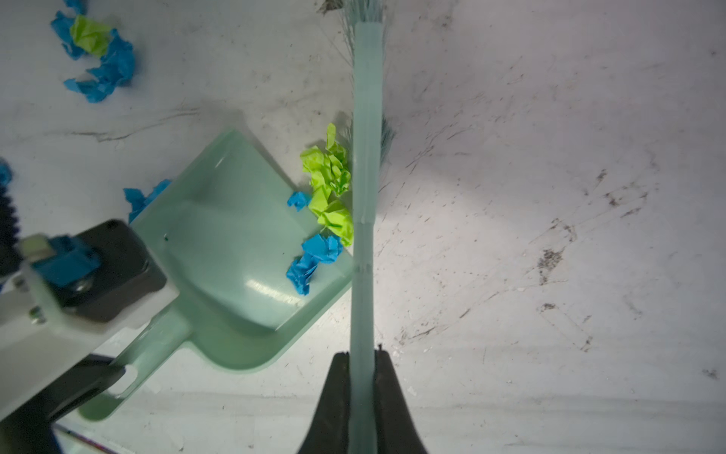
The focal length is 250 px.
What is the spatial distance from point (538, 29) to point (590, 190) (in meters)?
0.115

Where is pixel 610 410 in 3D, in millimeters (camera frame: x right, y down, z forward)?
(210, 149, 213)

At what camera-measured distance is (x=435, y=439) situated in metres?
0.228

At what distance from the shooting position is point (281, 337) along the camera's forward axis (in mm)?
218

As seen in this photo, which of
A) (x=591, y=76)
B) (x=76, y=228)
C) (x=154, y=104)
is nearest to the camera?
(x=591, y=76)

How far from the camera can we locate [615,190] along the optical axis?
0.189m

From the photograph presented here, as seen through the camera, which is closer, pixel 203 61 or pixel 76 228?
pixel 203 61

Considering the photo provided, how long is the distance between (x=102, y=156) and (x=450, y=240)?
298 mm

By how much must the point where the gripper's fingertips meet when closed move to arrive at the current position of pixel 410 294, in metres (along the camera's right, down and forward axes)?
(0.044, 0.007, 0.117)

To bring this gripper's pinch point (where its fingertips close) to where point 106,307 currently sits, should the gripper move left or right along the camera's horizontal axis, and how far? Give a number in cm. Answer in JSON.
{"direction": "left", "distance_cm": 10.9}

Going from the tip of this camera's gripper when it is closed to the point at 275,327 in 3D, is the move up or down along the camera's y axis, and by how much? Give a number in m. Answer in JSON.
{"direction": "down", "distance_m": 0.038}

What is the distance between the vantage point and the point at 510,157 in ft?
0.629

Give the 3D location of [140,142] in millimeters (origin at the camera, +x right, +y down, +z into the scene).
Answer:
(-181, -60, 211)

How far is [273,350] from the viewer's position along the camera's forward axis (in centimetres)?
20.7

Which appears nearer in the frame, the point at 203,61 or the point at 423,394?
the point at 203,61

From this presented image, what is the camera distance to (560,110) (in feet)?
0.606

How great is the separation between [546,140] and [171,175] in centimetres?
29.7

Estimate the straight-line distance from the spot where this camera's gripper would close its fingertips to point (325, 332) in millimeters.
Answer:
137

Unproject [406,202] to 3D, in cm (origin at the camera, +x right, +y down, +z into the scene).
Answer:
(3.8, -1.3, 20.2)

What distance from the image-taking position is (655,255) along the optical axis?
0.635 ft

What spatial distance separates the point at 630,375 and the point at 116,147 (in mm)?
459

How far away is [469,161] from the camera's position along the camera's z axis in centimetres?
19.4

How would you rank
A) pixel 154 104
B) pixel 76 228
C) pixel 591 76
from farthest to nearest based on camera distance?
1. pixel 76 228
2. pixel 154 104
3. pixel 591 76

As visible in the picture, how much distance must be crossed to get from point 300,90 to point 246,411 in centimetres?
27.1

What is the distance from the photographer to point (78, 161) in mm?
218

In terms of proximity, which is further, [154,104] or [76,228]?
[76,228]

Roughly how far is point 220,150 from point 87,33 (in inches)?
4.71
